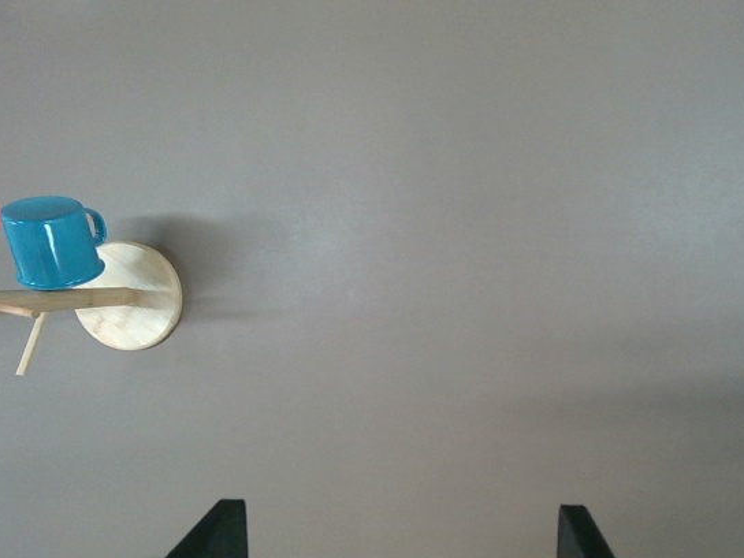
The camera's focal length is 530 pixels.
Width of the blue cup at (54, 240) please. No need to be exact.
Around 9 cm across.
what depth is the blue cup at (54, 240) at
No need to be exact.
Close to 48 cm.
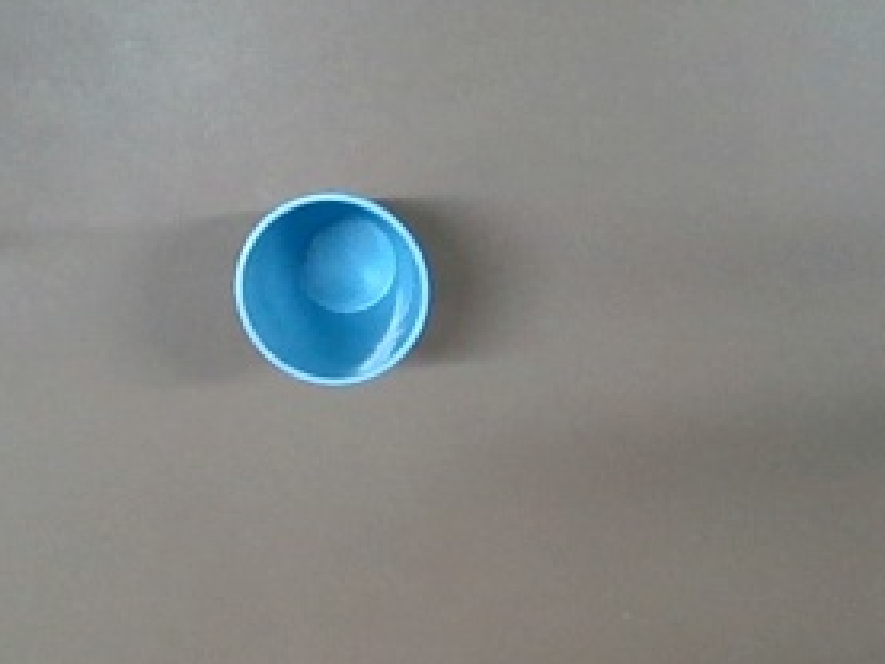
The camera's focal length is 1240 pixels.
Width of the light-blue cup at (330, 272) please. No need to be exact.
Around 9 cm across.
what depth is the light-blue cup at (330, 272) at
No need to be exact.
Close to 60 cm.
